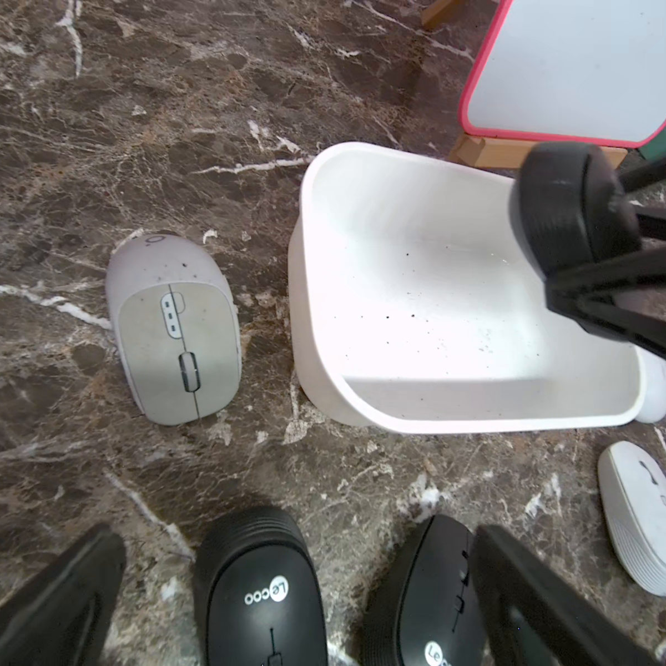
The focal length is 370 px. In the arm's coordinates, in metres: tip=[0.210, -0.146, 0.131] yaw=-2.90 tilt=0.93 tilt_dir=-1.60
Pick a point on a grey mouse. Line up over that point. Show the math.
Grey mouse: at (173, 317)
Where the gripper would land: (228, 525)
Error right in the image ≈ -0.037 m
Error up in the image ≈ 0.089 m
Image right, in the arm's axes = (cos(yaw), sin(yaw)) = (cos(-2.90), sin(-2.90)) = (-0.971, -0.239)
Image up, in the arm's axes = (-sin(yaw), cos(yaw)) = (0.239, -0.971)
Move = error right · image right + error up · image up = -0.037 · (-0.971, -0.239) + 0.089 · (0.239, -0.971) = (0.057, -0.078) m
New position = tip + move = (0.210, -0.146) + (0.057, -0.078) = (0.267, -0.224) m
Distance to move = √(0.057² + (-0.078)²) = 0.097 m
Lined up before the move (within 0.02 m)? 0.097 ≥ 0.02, so no
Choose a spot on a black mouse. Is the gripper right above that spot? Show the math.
Black mouse: at (259, 609)
Where the gripper would land: (228, 525)
Error right in the image ≈ 0.014 m
Error up in the image ≈ -0.030 m
Image right, in the arm's axes = (cos(yaw), sin(yaw)) = (cos(-2.90), sin(-2.90)) = (-0.971, -0.239)
Image up, in the arm's axes = (-sin(yaw), cos(yaw)) = (0.239, -0.971)
Move = error right · image right + error up · image up = 0.014 · (-0.971, -0.239) + (-0.030) · (0.239, -0.971) = (-0.021, 0.026) m
New position = tip + move = (0.210, -0.146) + (-0.021, 0.026) = (0.189, -0.120) m
Distance to move = √((-0.021)² + 0.026²) = 0.033 m
Lined up (within 0.02 m)? 0.033 ≥ 0.02, so no
